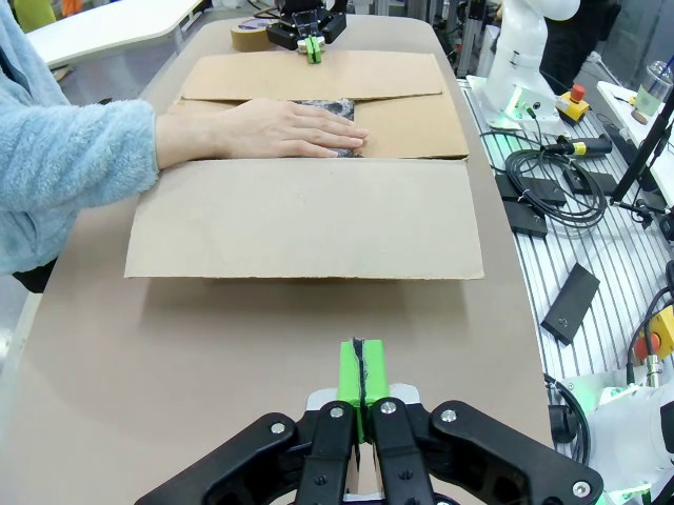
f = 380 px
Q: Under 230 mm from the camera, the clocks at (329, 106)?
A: no
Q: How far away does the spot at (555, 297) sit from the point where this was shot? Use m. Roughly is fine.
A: About 0.57 m from the camera.
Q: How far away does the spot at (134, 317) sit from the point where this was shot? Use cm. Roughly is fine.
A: The camera is 38 cm from the spot at (134, 317).
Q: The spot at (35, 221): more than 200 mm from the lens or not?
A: yes
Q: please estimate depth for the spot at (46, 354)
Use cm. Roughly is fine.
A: The camera is 34 cm from the spot at (46, 354).
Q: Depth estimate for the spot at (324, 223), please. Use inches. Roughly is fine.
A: I'd say 13 in.
